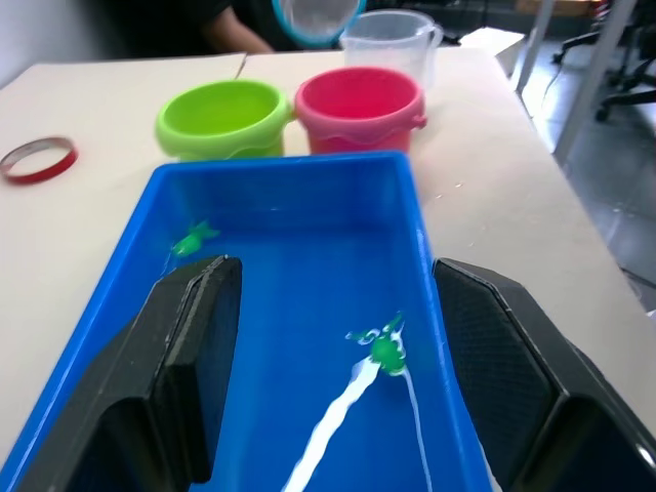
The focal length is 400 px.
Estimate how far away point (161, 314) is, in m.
0.06
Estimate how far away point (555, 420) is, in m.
0.06
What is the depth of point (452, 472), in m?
0.17
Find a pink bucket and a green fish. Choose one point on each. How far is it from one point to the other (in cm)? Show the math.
Pink bucket: at (338, 103), depth ≈ 39.5 cm
Green fish: at (190, 245), depth ≈ 32.7 cm
Difference across the image ≈ 18.7 cm
Depth difference = 39.5 - 32.7 = 6.8 cm
Straight-line distance = sqrt(difference across the image^2 + depth difference^2) = sqrt(18.7^2 + 6.8^2) = 19.9 cm
